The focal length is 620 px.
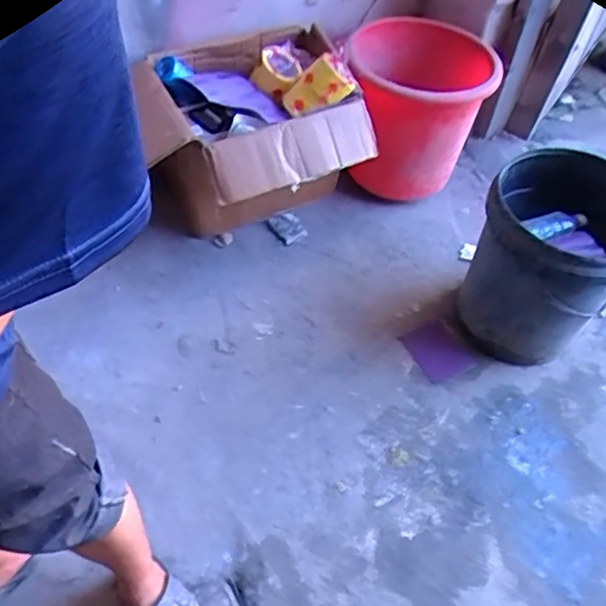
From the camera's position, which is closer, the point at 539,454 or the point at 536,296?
the point at 536,296

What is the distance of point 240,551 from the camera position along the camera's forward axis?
1.12m

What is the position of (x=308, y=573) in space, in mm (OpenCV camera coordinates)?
(11, 482, 1109)

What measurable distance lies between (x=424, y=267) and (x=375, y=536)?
0.61m

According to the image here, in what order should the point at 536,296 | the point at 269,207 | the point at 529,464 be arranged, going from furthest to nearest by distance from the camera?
the point at 269,207 > the point at 529,464 > the point at 536,296

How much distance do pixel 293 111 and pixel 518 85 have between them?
60.8 cm

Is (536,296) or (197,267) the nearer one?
(536,296)

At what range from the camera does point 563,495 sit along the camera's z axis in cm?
120.0

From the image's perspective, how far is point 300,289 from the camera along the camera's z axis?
4.752 ft

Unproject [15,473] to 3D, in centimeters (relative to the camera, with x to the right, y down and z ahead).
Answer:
(-25.7, 15.3, 55.6)

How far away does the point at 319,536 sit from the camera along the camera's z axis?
1.16 metres

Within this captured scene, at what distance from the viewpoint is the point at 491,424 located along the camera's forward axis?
4.229 feet

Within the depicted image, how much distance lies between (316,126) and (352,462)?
68.3 cm

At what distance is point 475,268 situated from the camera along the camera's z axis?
50.54 inches

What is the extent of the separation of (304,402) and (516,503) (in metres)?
0.45

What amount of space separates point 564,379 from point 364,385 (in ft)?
1.43

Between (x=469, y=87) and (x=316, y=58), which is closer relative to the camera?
(x=469, y=87)

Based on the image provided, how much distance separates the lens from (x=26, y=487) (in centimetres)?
57.3

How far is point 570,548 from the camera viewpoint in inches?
45.38

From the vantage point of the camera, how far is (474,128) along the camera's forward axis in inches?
63.42

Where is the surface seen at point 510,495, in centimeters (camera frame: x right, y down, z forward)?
(39.6, 36.8, 118.5)

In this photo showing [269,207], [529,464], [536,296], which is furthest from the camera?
[269,207]

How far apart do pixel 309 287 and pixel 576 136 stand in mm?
941
